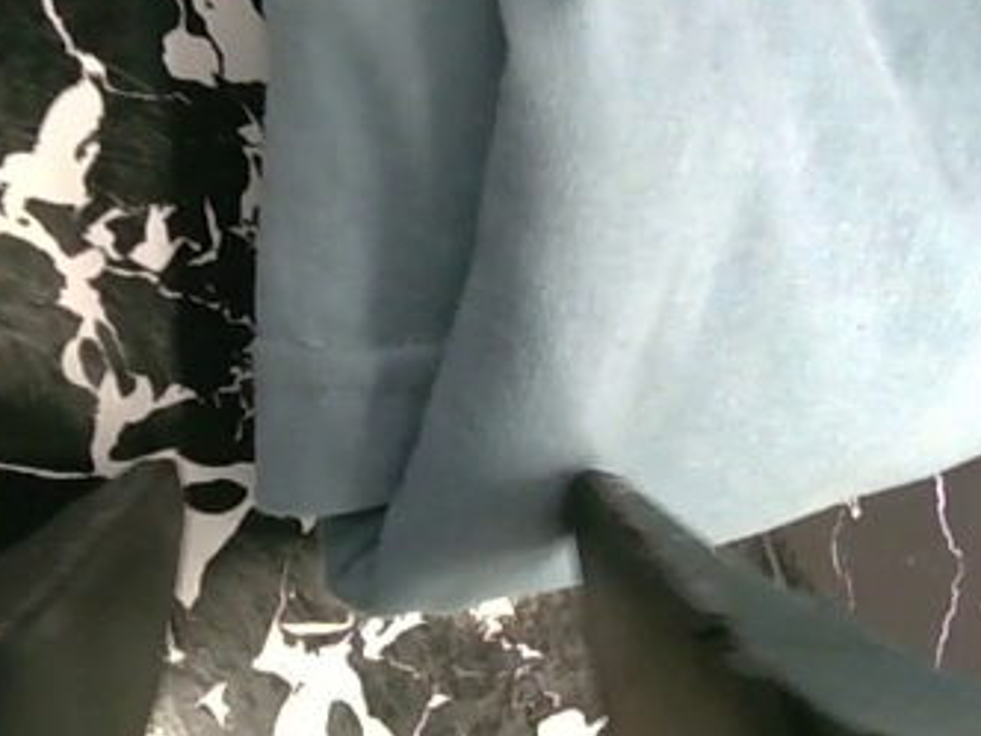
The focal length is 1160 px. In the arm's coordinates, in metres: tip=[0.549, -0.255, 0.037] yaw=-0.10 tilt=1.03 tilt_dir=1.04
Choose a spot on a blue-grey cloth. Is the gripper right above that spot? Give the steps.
Blue-grey cloth: at (769, 4)
Spot straight below the gripper: (365, 495)
Gap right in the picture ~ 0.056 m
Gap up in the picture ~ 0.071 m
Picture right, in the arm's axes = (cos(yaw), sin(yaw)) = (cos(-0.10), sin(-0.10)) = (0.995, -0.100)
Picture up, in the arm's axes = (-sin(yaw), cos(yaw)) = (0.100, 0.995)
Move = gap right * picture right + gap up * picture up = 0.056 * (0.995, -0.100) + 0.071 * (0.100, 0.995) = (0.063, 0.065) m
New position = tip + move = (0.549, -0.255) + (0.063, 0.065) = (0.612, -0.190) m
Length of the move = sqrt(0.063**2 + 0.065**2) = 0.091 m
Lined up (within 0.02 m)? 0.091 >= 0.02, so no
